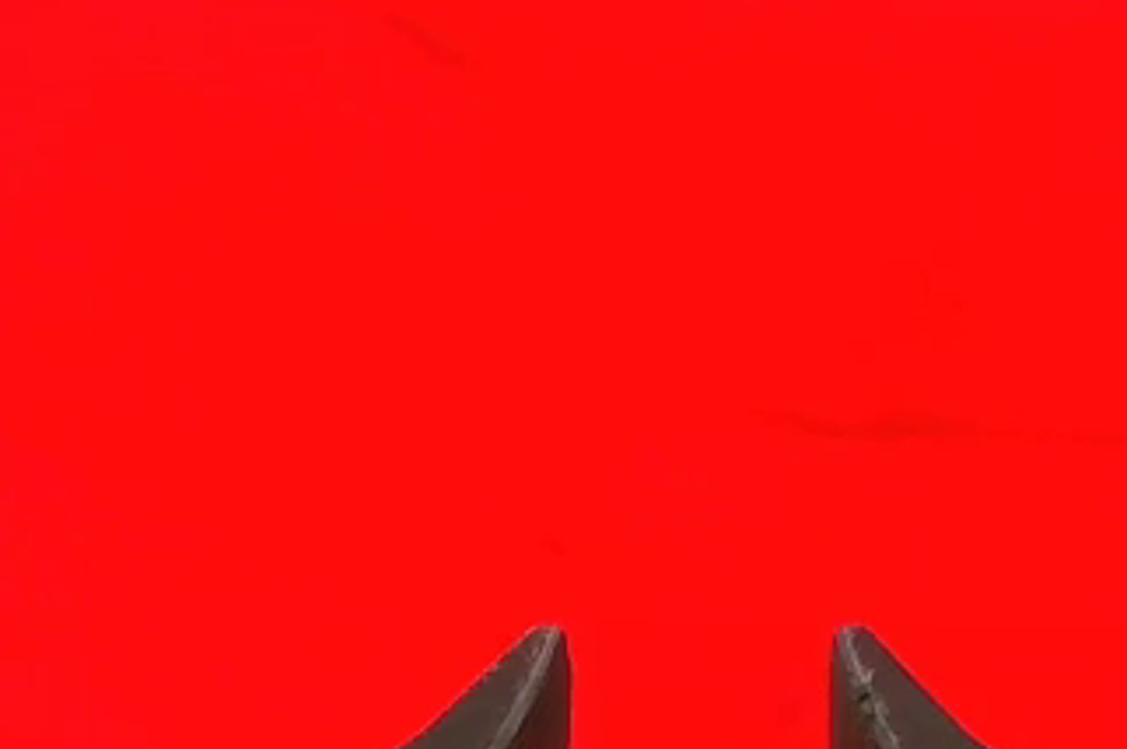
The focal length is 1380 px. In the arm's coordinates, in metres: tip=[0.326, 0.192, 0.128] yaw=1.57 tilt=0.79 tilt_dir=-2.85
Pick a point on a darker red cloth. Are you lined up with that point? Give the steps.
Darker red cloth: at (141, 334)
Where the gripper would land, going straight down: (859, 520)
Offset right in the picture ≈ -0.150 m
Offset up in the picture ≈ 0.032 m
Picture right, in the arm's axes = (cos(yaw), sin(yaw)) = (cos(1.57), sin(1.57)) = (0.001, 1.000)
Picture up, in the arm's axes = (-sin(yaw), cos(yaw)) = (-1.000, 0.001)
Move = offset right × picture right + offset up × picture up = -0.150 × (0.001, 1.000) + 0.032 × (-1.000, 0.001) = (-0.032, -0.150) m
Goal = tip + move = (0.326, 0.192) + (-0.032, -0.150) = (0.294, 0.042) m
Distance to move = √((-0.032)² + (-0.150)²) = 0.153 m
Lined up (within 0.02 m)? 0.153 ≥ 0.02, so no
